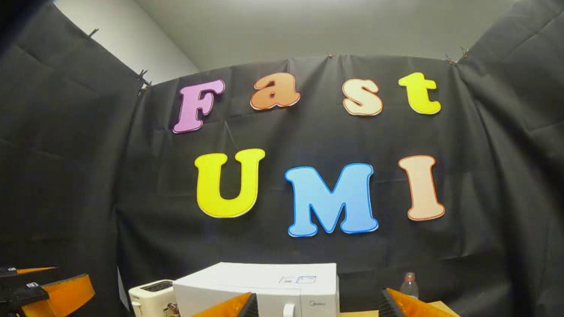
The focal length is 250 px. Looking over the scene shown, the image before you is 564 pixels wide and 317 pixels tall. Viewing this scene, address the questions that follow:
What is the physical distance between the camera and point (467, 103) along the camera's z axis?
907 millimetres

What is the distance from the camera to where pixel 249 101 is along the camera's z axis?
1122 mm

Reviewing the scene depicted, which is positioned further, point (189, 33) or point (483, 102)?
point (189, 33)

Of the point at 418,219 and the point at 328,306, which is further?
the point at 418,219

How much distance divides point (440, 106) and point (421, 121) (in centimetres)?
16.3

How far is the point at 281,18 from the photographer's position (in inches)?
80.84

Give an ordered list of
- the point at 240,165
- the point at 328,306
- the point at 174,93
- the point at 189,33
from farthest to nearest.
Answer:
the point at 189,33 → the point at 174,93 → the point at 240,165 → the point at 328,306

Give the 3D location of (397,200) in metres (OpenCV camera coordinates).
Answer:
(0.448, 0.177, 0.841)

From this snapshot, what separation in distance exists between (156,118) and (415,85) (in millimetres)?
1363

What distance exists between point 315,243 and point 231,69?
109.2 centimetres

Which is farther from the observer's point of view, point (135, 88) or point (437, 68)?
point (135, 88)

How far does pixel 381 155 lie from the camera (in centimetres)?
92.3

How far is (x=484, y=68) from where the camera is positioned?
0.751 m

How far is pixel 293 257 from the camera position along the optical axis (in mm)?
827

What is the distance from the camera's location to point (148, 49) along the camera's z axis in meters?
1.958

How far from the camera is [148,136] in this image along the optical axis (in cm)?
115.3

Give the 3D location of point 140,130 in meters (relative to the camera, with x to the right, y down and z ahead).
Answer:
(-0.802, -0.207, 1.188)

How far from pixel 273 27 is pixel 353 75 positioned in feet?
5.241

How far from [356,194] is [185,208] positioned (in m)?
0.720

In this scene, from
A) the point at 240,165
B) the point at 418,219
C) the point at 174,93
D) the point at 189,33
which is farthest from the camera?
the point at 189,33

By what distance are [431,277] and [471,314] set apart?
0.944 feet

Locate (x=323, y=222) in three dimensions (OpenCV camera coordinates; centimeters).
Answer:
(15.6, 27.4, 85.9)

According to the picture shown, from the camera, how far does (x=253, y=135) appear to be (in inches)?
41.24
